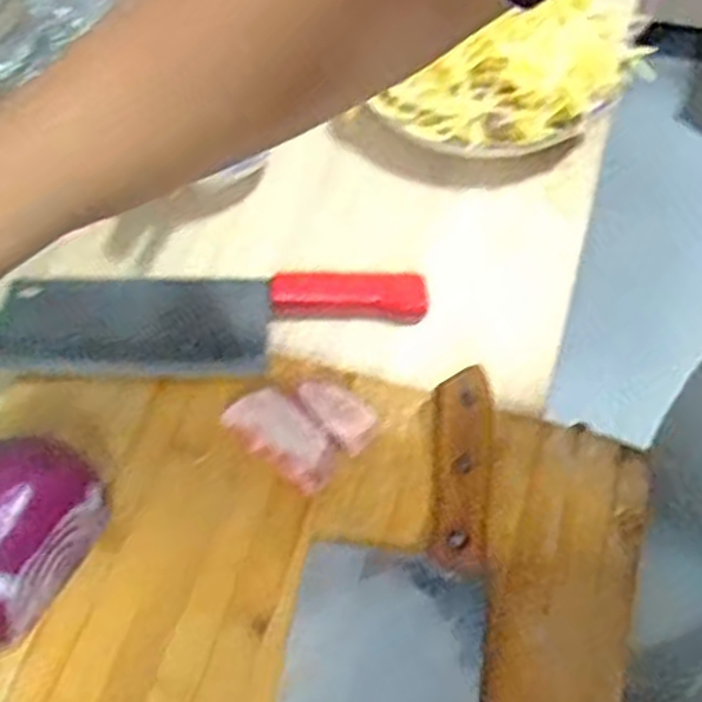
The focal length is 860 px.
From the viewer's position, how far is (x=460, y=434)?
456mm

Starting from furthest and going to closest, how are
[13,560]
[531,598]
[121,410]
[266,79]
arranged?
[121,410] → [531,598] → [13,560] → [266,79]

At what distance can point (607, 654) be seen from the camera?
0.42 m

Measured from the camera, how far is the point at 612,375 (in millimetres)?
582

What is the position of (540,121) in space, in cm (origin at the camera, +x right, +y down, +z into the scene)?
(12.4, -15.0, 59.4)

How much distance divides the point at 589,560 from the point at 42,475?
0.28 meters

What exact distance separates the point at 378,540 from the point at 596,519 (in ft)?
0.38

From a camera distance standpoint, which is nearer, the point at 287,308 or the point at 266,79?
the point at 266,79

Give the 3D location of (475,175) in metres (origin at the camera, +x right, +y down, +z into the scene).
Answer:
(0.086, -0.121, 0.624)

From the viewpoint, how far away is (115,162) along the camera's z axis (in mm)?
267

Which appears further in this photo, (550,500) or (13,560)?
(550,500)

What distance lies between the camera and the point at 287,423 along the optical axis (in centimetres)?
46.4

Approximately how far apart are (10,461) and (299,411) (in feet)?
0.50

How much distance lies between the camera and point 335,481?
46.3 centimetres

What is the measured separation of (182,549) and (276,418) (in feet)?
0.28

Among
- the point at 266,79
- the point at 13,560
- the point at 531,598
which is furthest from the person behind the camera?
the point at 531,598

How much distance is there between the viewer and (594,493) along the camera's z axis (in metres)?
0.46

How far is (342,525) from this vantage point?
17.66 inches

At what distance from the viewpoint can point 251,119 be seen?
28.4 cm

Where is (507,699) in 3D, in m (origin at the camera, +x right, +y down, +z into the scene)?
(0.074, 0.165, 0.400)

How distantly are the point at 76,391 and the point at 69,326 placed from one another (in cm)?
4.4

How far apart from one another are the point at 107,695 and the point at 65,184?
0.25m
